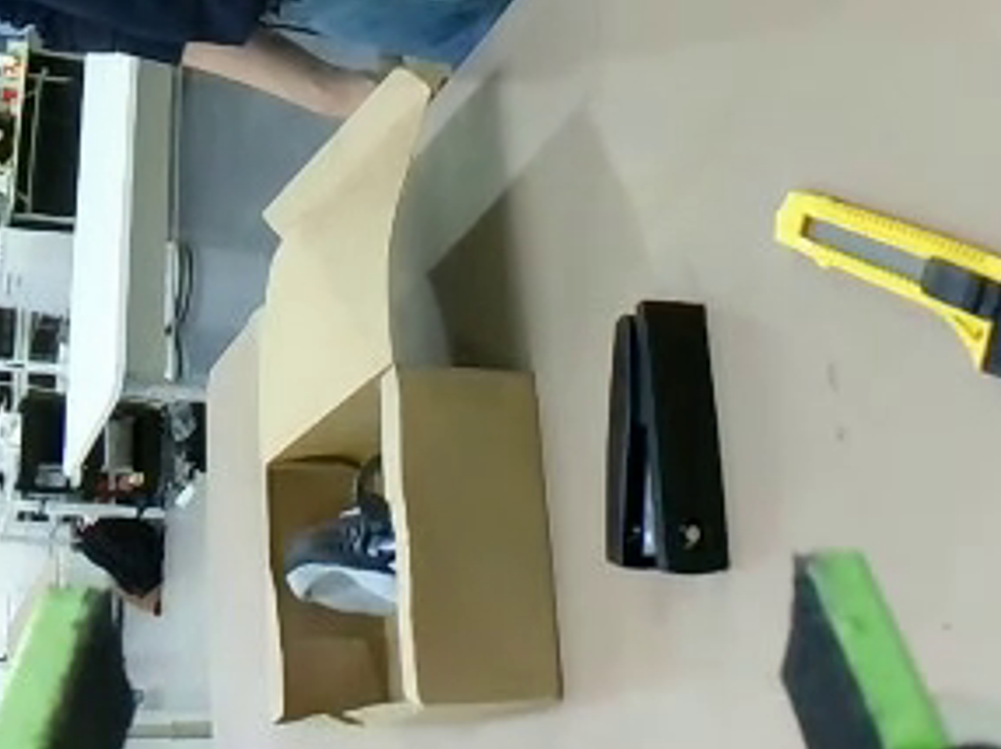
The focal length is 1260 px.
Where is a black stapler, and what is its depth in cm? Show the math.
Location: (663, 439)
Edge pixels: (666, 302), (666, 572)
Apparent span = 572 - 302 = 270 px
Physical span ~ 11.8 cm
Distance = focal length * physical span / apparent span = 1260 * 11.8 / 270 = 55.1 cm
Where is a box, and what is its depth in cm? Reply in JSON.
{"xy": [351, 341], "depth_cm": 73.5}
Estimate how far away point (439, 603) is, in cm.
62.4
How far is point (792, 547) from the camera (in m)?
0.482
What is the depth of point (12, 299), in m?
4.948
